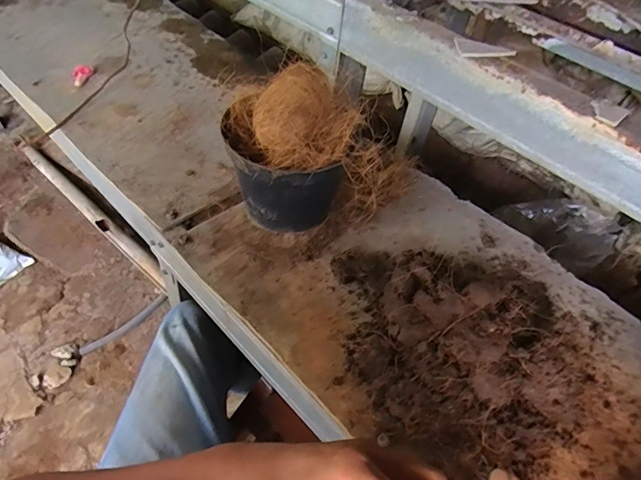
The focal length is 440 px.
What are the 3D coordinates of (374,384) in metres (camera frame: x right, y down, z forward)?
(0.058, 0.158, 0.474)

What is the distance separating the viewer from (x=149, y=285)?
1225 mm

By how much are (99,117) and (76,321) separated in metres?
0.668

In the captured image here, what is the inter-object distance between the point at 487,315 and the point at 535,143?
19.9 cm

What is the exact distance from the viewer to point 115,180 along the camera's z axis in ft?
2.104

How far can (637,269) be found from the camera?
91.9 centimetres

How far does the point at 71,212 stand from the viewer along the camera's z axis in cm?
140.5

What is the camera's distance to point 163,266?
662 millimetres

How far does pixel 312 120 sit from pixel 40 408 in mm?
963

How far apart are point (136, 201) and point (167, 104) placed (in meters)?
0.246

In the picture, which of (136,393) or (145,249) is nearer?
(136,393)

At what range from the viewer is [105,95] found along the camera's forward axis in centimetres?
77.3

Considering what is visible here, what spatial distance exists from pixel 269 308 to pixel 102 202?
1.138 m

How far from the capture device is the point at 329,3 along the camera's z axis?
589 mm

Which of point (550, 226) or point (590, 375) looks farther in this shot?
point (550, 226)

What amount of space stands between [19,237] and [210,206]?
1.104m

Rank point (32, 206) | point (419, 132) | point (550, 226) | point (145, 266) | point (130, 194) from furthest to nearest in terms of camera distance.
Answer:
point (32, 206) → point (145, 266) → point (419, 132) → point (550, 226) → point (130, 194)

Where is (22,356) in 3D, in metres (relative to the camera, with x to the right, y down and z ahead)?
(-0.761, 0.297, 1.112)

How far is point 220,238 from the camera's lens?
0.590 metres

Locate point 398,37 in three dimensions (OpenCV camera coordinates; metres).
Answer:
(0.096, -0.251, 0.537)

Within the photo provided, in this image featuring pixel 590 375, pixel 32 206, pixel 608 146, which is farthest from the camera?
pixel 32 206

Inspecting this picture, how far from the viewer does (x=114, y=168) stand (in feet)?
2.156

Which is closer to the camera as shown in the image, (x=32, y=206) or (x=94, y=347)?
(x=94, y=347)
